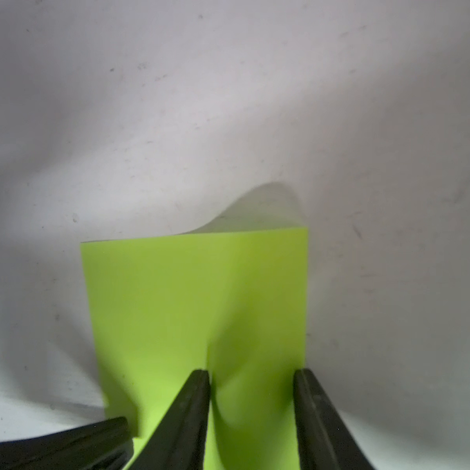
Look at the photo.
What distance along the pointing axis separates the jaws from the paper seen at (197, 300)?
About 1.2 cm along the axis.

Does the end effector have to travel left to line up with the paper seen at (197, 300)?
yes

